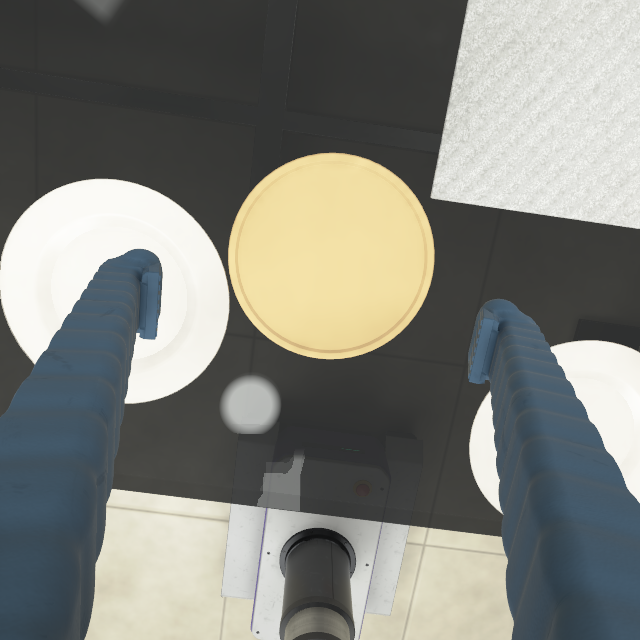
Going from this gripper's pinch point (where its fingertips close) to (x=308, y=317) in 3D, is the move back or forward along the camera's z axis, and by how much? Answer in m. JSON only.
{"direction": "forward", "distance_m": 0.047}

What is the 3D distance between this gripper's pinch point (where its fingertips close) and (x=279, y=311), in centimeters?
5.4

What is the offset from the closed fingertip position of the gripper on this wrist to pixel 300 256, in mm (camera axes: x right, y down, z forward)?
(-13, -39, 36)

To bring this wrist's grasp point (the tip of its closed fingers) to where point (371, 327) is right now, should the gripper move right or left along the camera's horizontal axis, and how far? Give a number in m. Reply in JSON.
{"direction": "right", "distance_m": 0.038}

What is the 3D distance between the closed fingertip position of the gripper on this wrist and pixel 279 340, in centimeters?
6.1

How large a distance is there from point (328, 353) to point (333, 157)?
0.14 metres

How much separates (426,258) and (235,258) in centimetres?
13.3

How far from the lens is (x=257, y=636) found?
1314mm

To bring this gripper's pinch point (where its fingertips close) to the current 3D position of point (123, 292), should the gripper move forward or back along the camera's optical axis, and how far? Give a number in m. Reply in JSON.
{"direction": "back", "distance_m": 0.089}

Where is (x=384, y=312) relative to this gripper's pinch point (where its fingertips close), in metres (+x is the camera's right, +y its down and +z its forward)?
(0.047, 0.000, 0.046)

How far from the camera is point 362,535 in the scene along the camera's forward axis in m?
1.24

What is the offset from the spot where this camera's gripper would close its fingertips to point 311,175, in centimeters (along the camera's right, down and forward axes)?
(-0.5, -9.2, 2.3)

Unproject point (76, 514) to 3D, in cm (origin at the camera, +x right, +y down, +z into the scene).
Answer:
(-4.0, 3.2, 7.9)

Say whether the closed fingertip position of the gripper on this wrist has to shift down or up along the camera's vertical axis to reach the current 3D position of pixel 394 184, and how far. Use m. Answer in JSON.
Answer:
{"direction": "up", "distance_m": 0.086}

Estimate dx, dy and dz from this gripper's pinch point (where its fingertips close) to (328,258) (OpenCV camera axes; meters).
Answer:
(0.007, -0.038, 0.037)

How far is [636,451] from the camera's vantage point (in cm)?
60.8

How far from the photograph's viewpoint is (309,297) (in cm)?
34.7

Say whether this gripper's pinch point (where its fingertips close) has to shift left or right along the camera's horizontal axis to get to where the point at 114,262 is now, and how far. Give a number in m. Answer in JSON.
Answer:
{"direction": "left", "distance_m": 0.113}

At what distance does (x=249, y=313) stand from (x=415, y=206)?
13.7 centimetres

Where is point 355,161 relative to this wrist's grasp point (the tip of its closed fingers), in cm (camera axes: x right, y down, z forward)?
(2.4, -10.0, 1.9)
